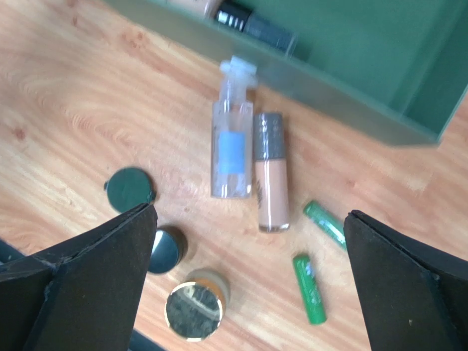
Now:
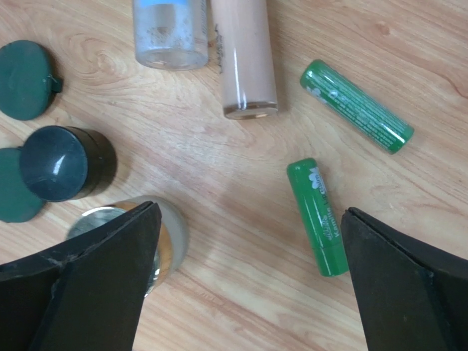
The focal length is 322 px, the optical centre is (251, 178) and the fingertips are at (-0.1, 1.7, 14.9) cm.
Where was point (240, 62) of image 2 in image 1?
[271, 205]
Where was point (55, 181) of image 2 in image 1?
[156, 262]
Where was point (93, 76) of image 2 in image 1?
[175, 192]
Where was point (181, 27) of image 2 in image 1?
[240, 185]
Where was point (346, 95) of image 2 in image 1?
[329, 223]
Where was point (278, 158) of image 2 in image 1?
[287, 251]
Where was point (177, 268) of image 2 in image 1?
[224, 314]
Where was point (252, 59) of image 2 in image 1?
[278, 203]
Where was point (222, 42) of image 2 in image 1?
[262, 191]
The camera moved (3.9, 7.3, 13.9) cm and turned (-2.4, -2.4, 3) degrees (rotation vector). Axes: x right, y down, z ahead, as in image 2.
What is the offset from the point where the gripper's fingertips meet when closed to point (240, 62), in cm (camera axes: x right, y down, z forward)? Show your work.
Same point in image 1: (271, 205)
Lens distortion: small
Corrected for the turn = (271, 205) rotated by (2.4, 2.4, -3) degrees = (286, 190)
Parallax in y = 190 - 62 = 128 px
Pixels from centre = 190 - 178 = 12 px
Depth = (focal length * move down - pixels from centre * move ahead) / parallax = (322 * 7.3 - 12 * 13.9) / 128 = (2350.6 - 166.8) / 128 = 2183.8 / 128 = 17.1 cm
Right of the camera = (x - centre x) * depth / focal length = (240 - 251) * 17.1 / 322 = -0.6 cm
Down from the camera = (y - centre y) * depth / focal length = (62 - 178) * 17.1 / 322 = -6.2 cm
From the fingertips = (right, down, depth) - fingertips = (-0.6, -6.2, 17.1) - (-0.1, 1.7, 14.9) = (-0.5, -7.9, 2.2) cm
Would the fingertips close on that exact spot? no
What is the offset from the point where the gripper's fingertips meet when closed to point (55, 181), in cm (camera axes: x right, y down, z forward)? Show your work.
Same point in image 1: (156, 262)
Lens distortion: small
Corrected for the turn = (156, 262) rotated by (2.4, 2.4, -3) degrees = (175, 251)
Parallax in x = 175 - 55 = 120 px
Pixels from centre = 175 - 251 = -76 px
Depth = (focal length * move right - pixels from centre * move ahead) / parallax = (322 * 3.9 - (-76) * 13.9) / 120 = (1255.8 - (-1056.4)) / 120 = 2312.2 / 120 = 19.3 cm
Right of the camera ≈ -11.9 cm
Down from the camera ≈ 0.2 cm
From the fingertips = (right, down, depth) - fingertips = (-11.9, 0.2, 19.3) - (-0.1, 1.7, 14.9) = (-11.8, -1.5, 4.4) cm
Would the fingertips close on that exact spot? no
